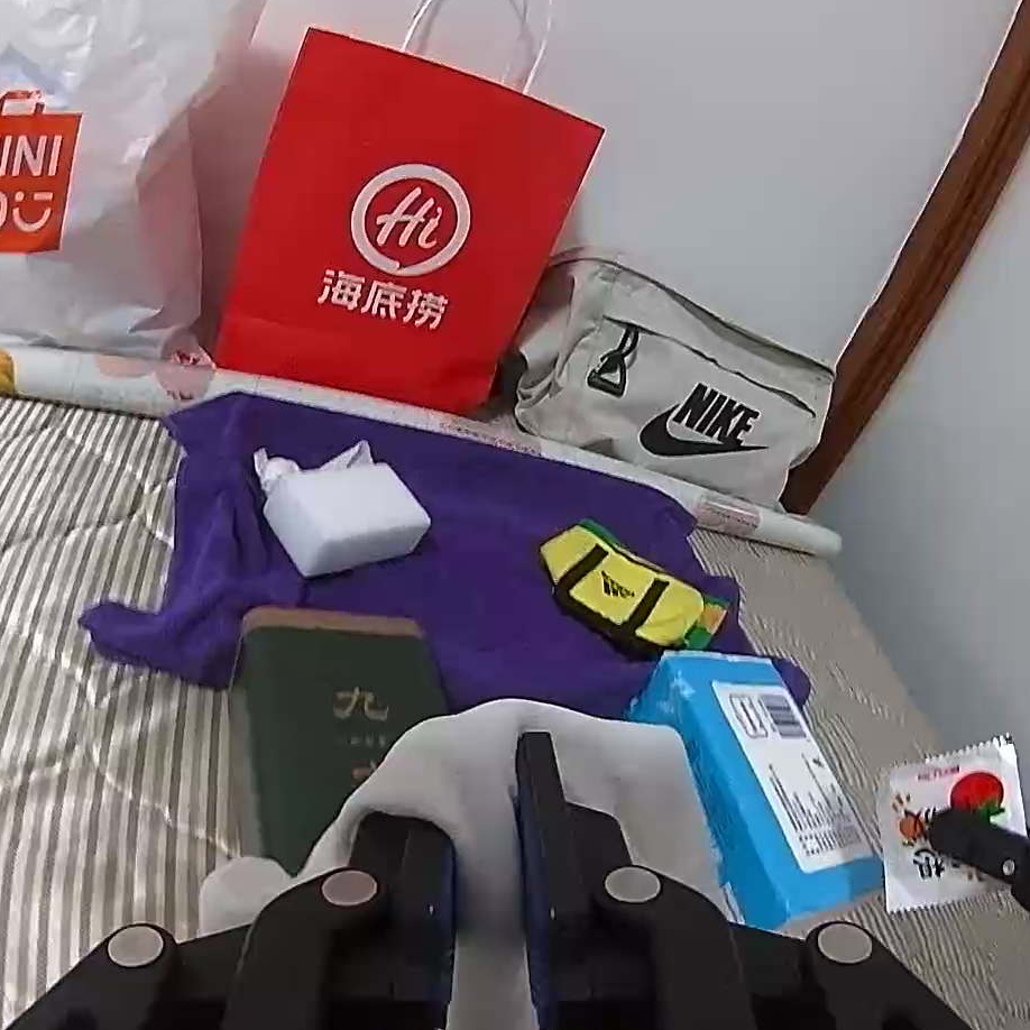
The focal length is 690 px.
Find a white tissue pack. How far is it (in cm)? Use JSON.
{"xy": [345, 517], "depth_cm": 35.7}
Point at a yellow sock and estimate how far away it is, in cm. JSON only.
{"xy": [614, 589], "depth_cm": 43.9}
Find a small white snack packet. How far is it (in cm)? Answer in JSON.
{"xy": [914, 870], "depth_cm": 22.0}
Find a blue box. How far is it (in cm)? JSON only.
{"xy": [763, 785], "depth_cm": 30.2}
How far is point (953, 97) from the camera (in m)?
0.533
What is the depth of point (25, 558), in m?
0.300
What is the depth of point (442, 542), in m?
0.441
